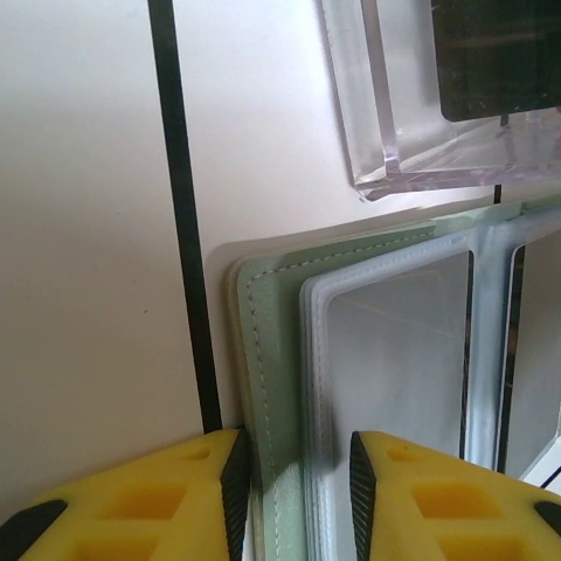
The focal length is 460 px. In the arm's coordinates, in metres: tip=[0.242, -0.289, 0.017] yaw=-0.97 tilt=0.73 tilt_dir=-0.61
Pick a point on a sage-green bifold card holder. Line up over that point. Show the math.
Sage-green bifold card holder: pixel (434, 332)
Spot straight below the gripper: (300, 451)
Error right in the picture: about 0.042 m
Error up in the picture: about 0.017 m
Picture right, in the arm's axes = (cos(yaw), sin(yaw)) = (cos(-0.97), sin(-0.97)) = (0.565, -0.825)
Picture up, in the arm's axes = (-sin(yaw), cos(yaw)) = (0.825, 0.565)
Move = error right * picture right + error up * picture up = 0.042 * (0.565, -0.825) + 0.017 * (0.825, 0.565) = (0.038, -0.025) m
New position = tip + move = (0.242, -0.289) + (0.038, -0.025) = (0.280, -0.314) m
Distance to move = sqrt(0.038^2 + (-0.025)^2) = 0.045 m
Lined up before the move (within 0.02 m)? 0.045 >= 0.02, so no
